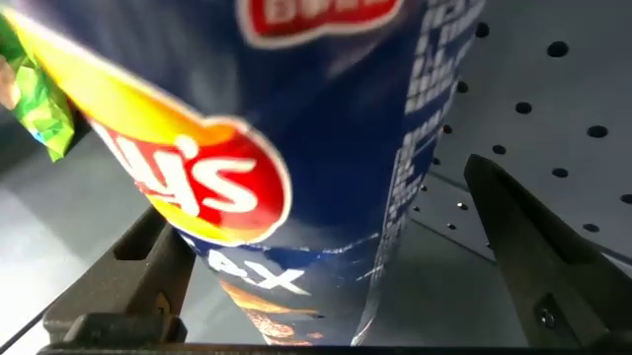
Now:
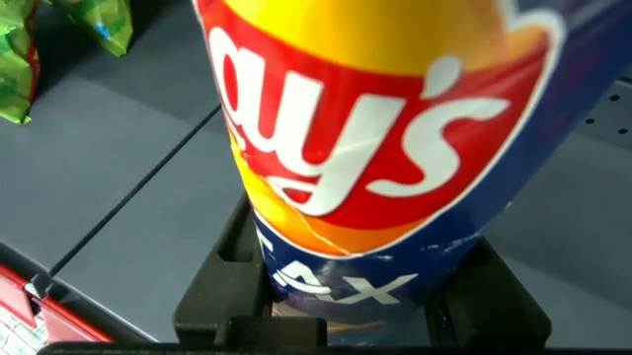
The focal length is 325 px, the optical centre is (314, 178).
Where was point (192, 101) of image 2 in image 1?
[95, 231]
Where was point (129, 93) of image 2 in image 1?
[38, 216]
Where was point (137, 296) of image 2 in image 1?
out of view
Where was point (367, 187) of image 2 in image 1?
moved
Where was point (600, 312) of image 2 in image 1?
out of view
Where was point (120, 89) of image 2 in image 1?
[32, 210]
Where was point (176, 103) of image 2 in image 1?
[78, 233]
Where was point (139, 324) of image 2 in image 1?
out of view
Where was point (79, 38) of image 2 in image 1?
[25, 139]
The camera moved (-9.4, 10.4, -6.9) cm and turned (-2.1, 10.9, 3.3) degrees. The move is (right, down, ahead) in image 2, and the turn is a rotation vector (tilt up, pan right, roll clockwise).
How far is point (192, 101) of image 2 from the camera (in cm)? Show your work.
Match in image 1: (95, 231)
Lens distortion: small
With the camera's turn undone = (95, 231) rotated by (2.1, -10.9, -3.3) degrees = (-4, 243)
Disparity in x = -4 - 192 = -196 px
Pixels from centre = -4 - 314 = -318 px
Depth = (focal length × move right - pixels from centre × move ahead) / disparity = (325 × (-9.4) - (-318) × (-6.9)) / (-196) = (-3055 - 2194.2) / (-196) = -5249.2 / (-196) = 26.8 cm
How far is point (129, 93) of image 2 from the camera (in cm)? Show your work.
Match in image 1: (38, 216)
Lens distortion: small
With the camera's turn undone = (38, 216) rotated by (2.1, -10.9, -3.3) degrees = (-86, 232)
Disparity in x = -86 - 129 = -215 px
Pixels from centre = -86 - 314 = -400 px
Depth = (focal length × move right - pixels from centre × move ahead) / disparity = (325 × (-9.4) - (-400) × (-6.9)) / (-215) = (-3055 - 2760) / (-215) = -5815 / (-215) = 27.0 cm
